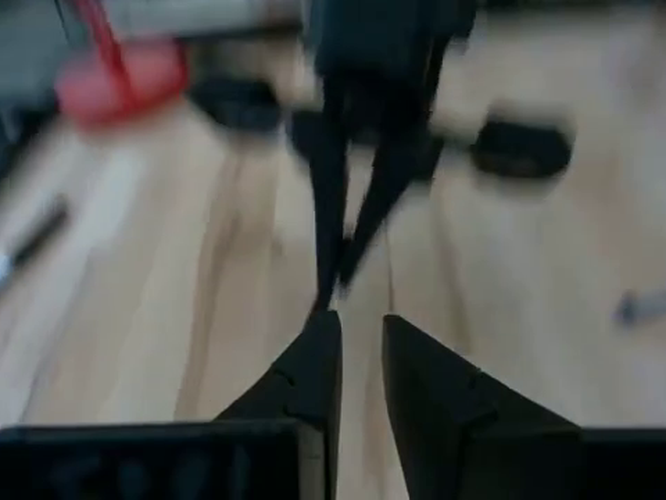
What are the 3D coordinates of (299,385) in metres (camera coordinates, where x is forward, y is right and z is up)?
(0.069, -0.005, -0.021)

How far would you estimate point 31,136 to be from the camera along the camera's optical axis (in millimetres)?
470

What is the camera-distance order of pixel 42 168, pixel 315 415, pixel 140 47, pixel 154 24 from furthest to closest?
1. pixel 154 24
2. pixel 140 47
3. pixel 42 168
4. pixel 315 415

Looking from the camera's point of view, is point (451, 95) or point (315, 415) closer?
point (315, 415)

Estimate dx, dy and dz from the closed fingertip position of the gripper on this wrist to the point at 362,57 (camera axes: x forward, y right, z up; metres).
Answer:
(0.067, 0.004, 0.095)

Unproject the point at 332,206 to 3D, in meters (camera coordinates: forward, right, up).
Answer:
(0.225, 0.000, 0.022)

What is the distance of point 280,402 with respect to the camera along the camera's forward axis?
0.209 feet

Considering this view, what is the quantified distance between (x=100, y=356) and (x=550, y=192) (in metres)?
0.343

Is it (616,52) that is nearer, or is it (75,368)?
(75,368)

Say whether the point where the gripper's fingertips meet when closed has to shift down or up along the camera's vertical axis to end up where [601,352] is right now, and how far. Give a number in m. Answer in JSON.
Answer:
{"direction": "down", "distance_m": 0.038}

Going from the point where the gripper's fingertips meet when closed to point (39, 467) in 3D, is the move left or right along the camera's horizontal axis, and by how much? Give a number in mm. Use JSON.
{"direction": "left", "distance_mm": 32}

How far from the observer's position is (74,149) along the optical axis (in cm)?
45.6

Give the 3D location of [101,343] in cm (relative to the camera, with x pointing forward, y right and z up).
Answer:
(29.4, -15.3, -6.2)

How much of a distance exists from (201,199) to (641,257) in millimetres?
330

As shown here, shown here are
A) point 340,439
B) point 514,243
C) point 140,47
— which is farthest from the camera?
point 140,47

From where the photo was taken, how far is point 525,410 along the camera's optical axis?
2.47 inches

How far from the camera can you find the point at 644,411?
23.3 cm

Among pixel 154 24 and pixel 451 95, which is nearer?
pixel 451 95

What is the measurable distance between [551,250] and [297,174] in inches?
8.23

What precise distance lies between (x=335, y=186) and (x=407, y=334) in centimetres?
14.1

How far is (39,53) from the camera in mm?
2667

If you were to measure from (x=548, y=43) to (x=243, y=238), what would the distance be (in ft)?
1.342

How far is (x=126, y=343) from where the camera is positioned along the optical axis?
0.292 metres

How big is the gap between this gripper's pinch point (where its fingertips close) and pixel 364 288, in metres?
0.194

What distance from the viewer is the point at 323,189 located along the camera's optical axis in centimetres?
22.4

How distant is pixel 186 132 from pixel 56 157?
13.5 cm

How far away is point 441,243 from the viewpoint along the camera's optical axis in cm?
32.3
